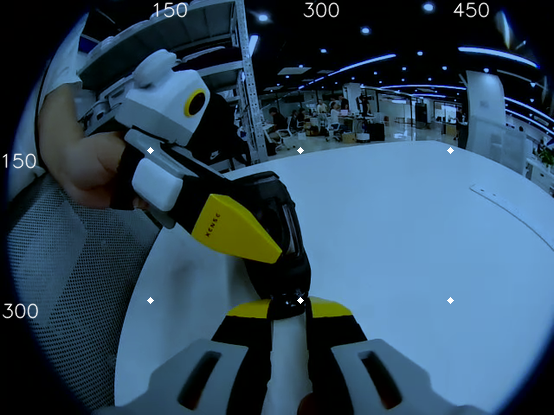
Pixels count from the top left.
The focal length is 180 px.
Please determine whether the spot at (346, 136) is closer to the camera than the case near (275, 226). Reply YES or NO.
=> NO
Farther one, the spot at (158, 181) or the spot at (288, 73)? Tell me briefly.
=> Probably the spot at (288, 73).
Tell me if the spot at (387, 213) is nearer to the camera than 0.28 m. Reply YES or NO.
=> YES
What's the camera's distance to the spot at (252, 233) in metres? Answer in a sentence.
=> I'd say 0.093 m.
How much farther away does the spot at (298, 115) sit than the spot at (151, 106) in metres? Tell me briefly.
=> 5.121 m behind.
